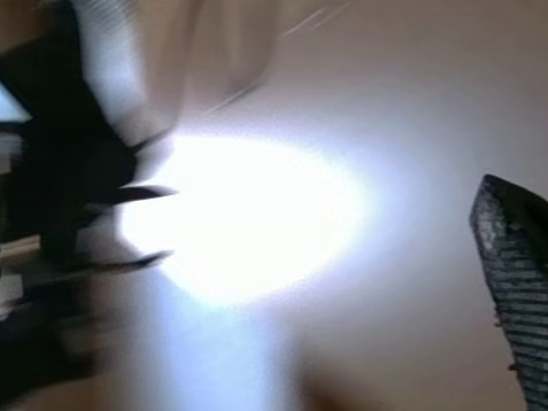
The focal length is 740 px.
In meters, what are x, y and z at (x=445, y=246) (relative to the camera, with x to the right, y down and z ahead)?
(0.120, 0.030, 0.556)

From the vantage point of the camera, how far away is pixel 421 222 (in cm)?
57.9

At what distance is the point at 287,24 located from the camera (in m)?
0.727

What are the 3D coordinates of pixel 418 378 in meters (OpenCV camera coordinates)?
(0.113, 0.139, 0.611)

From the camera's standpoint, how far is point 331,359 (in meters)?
0.740

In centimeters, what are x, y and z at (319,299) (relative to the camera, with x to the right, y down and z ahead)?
(4.2, 9.3, 74.2)

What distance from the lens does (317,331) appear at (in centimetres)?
75.6

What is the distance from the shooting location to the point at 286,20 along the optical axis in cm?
72.5

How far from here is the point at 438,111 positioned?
1.782 ft

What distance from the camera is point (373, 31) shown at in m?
0.600

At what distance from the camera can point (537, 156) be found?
0.463 metres

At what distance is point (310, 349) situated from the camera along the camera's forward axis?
0.773 meters
